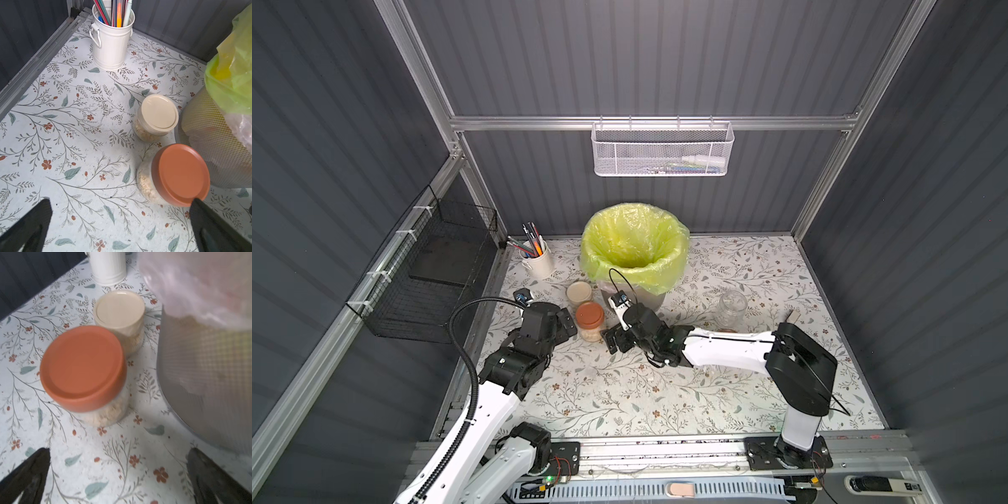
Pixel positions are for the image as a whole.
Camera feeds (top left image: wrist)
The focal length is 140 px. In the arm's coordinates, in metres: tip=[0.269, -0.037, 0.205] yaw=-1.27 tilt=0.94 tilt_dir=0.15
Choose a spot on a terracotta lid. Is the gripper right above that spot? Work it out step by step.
Terracotta lid: pixel (178, 174)
Spot straight below the gripper: (100, 202)
Error right in the image ≈ 0.099 m
Error up in the image ≈ 0.032 m
Image right, in the arm's axes = (cos(yaw), sin(yaw)) = (cos(-1.27), sin(-1.27)) = (0.296, -0.955)
Image up, in the arm's axes = (-sin(yaw), cos(yaw)) = (0.955, 0.296)
Move = error right * image right + error up * image up = 0.099 * (0.296, -0.955) + 0.032 * (0.955, 0.296) = (0.060, -0.085) m
Goal = tip + move = (0.269, -0.037) + (0.060, -0.085) = (0.329, -0.122) m
Length of the move = sqrt(0.060^2 + (-0.085)^2) = 0.104 m
Lined up (within 0.02 m)? 0.104 >= 0.02, so no
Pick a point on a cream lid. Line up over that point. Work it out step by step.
Cream lid: pixel (157, 113)
Spot straight below the gripper: (100, 202)
Error right in the image ≈ 0.097 m
Error up in the image ≈ 0.145 m
Image right, in the arm's axes = (cos(yaw), sin(yaw)) = (cos(-1.27), sin(-1.27)) = (0.296, -0.955)
Image up, in the arm's axes = (-sin(yaw), cos(yaw)) = (0.955, 0.296)
Move = error right * image right + error up * image up = 0.097 * (0.296, -0.955) + 0.145 * (0.955, 0.296) = (0.167, -0.050) m
Goal = tip + move = (0.269, -0.037) + (0.167, -0.050) = (0.436, -0.087) m
Length of the move = sqrt(0.167^2 + (-0.050)^2) = 0.174 m
Lined up already (within 0.02 m)? 0.174 >= 0.02, so no
